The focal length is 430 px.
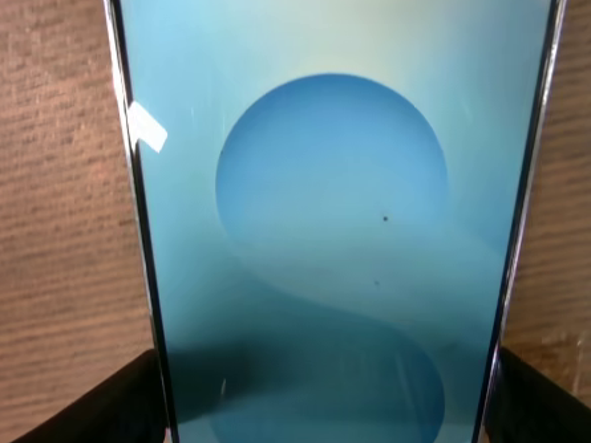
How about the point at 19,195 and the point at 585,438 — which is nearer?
the point at 585,438

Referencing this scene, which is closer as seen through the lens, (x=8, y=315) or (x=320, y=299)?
(x=320, y=299)

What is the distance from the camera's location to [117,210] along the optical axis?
3.56 inches

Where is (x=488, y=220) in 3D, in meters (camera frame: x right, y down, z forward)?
(0.035, 0.000, 0.075)

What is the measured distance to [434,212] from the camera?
0.07 metres

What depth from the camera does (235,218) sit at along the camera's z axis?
3.00 inches

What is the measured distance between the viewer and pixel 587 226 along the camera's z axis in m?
0.09

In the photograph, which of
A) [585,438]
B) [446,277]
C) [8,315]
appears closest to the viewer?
[585,438]

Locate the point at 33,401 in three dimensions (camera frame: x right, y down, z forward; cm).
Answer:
(-6.3, 4.3, 10.8)

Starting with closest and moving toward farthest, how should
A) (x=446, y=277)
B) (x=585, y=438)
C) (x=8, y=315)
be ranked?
(x=585, y=438), (x=446, y=277), (x=8, y=315)

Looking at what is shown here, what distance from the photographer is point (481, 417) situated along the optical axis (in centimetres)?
8.9

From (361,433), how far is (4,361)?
8.3 centimetres

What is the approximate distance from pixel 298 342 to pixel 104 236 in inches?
1.81

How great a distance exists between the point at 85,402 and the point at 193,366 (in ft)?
0.07

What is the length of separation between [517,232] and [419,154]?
31 millimetres

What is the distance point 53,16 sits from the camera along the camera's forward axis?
0.08 m

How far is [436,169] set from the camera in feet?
0.24

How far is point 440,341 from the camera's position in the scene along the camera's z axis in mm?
83

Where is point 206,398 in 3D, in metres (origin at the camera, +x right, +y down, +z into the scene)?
(-0.018, 0.036, 0.088)

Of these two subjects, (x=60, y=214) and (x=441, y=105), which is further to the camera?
(x=60, y=214)

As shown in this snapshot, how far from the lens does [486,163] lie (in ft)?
0.24

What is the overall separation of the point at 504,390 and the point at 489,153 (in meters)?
0.04

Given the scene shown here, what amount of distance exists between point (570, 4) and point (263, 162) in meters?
0.06
